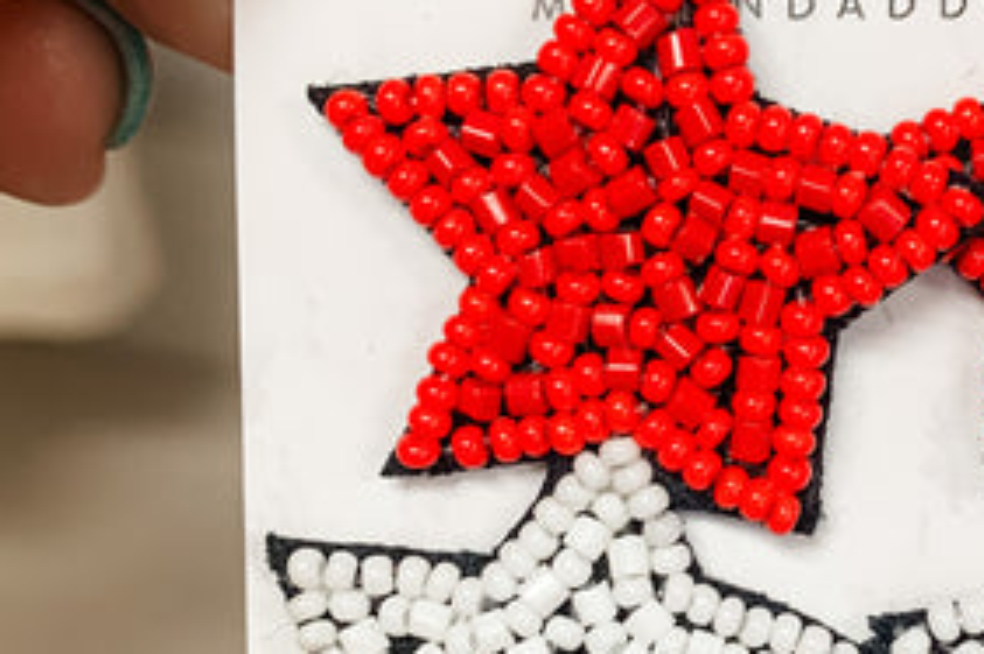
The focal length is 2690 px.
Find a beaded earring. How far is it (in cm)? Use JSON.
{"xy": [653, 232], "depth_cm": 14.9}
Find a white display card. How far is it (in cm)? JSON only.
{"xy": [870, 1], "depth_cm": 15.0}
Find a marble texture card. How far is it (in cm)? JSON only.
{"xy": [912, 337], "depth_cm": 15.2}
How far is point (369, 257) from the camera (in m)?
0.152
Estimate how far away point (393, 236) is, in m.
0.152
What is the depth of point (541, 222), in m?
0.149
